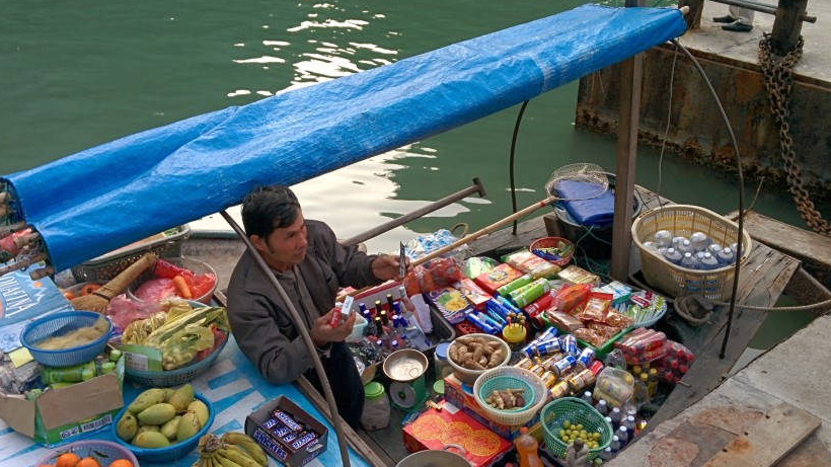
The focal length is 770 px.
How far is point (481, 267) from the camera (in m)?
5.414
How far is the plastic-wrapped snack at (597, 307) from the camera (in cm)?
493.8
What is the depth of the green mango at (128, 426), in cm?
316.2
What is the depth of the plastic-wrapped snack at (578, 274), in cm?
530.5
